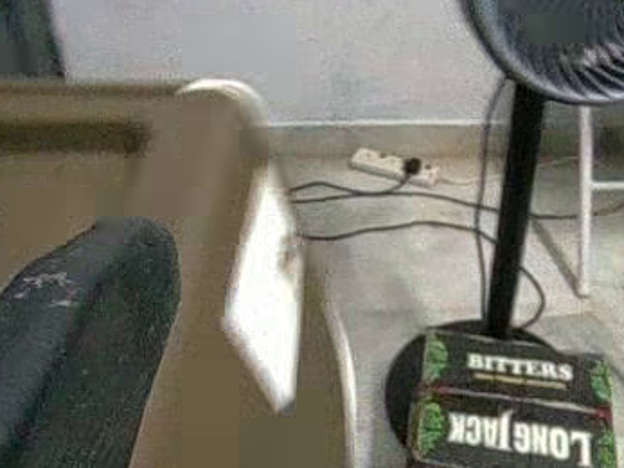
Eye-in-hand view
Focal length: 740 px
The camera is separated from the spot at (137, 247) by 0.09 m.
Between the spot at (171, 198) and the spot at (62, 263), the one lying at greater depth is the spot at (171, 198).
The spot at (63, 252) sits 0.08 m from the camera.
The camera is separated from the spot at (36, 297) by 0.07 m.
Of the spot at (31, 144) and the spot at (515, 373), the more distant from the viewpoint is the spot at (515, 373).
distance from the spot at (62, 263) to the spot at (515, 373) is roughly 0.88 m
